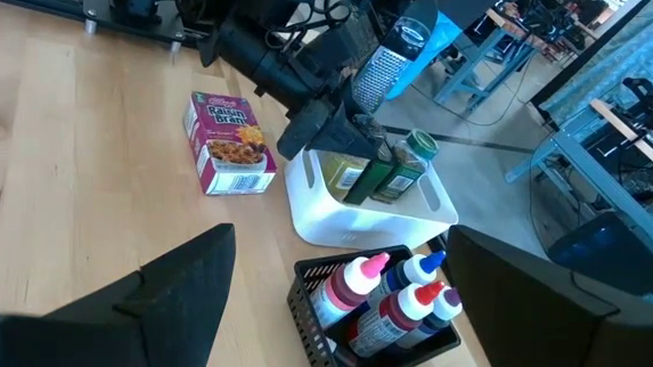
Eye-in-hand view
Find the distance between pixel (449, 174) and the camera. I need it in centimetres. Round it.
265 centimetres
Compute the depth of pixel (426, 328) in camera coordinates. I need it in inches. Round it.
13 inches
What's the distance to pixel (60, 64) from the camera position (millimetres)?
397 millimetres
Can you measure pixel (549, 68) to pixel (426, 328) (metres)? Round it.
5.52 metres
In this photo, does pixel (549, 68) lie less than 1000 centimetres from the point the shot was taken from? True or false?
true
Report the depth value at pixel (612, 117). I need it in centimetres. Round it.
267 centimetres
